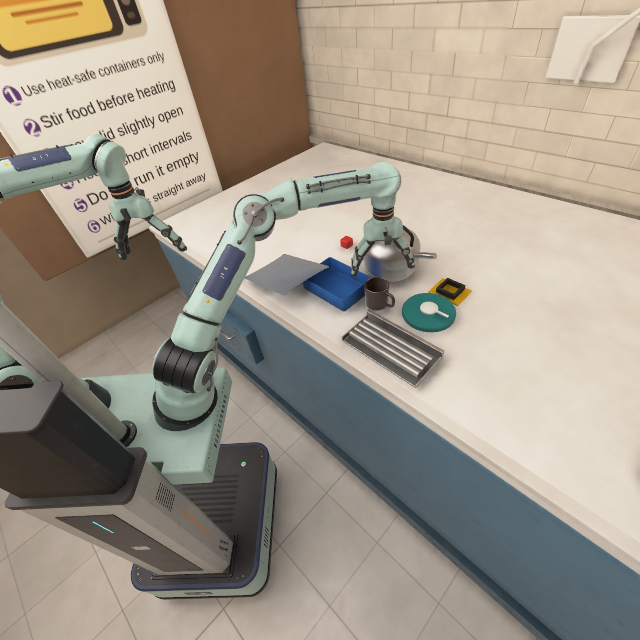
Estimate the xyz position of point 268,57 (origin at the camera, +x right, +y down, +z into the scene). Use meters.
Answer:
(-0.304, -1.549, 2.125)

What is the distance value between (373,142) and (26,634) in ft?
9.72

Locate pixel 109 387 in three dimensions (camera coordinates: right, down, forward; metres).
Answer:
(-0.641, 0.206, 1.097)

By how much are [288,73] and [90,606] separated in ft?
9.65

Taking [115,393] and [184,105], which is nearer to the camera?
[115,393]

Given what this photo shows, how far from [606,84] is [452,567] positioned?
199.0 cm

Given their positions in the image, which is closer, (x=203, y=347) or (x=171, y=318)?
(x=203, y=347)

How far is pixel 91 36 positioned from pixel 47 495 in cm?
174.2

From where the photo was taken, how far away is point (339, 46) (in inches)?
81.86

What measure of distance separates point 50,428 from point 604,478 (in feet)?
3.75

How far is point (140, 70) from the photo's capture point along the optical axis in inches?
65.29

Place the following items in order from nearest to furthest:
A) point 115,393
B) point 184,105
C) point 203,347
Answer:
point 203,347, point 115,393, point 184,105

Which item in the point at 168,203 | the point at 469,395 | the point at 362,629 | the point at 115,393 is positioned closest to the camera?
the point at 469,395

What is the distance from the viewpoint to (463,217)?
5.401 ft

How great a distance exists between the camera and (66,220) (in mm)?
1718

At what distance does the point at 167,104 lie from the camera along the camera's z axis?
1800 millimetres

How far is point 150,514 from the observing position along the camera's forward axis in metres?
0.86

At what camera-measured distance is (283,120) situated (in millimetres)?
2389

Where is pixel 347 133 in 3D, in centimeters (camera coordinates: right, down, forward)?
(18.3, -124.0, 239.4)

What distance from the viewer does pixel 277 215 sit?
35.06 inches

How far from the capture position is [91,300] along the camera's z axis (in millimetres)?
2515

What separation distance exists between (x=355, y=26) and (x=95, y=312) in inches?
96.15

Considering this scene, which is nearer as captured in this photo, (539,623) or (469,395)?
(469,395)
